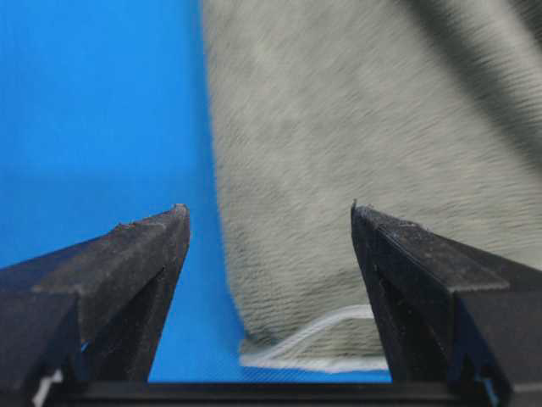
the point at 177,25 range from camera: 23 centimeters.
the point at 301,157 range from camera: 23 centimeters.
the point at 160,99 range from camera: 23 centimeters.
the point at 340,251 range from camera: 22 centimeters.
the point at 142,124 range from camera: 23 centimeters.
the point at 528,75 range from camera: 20 centimeters.
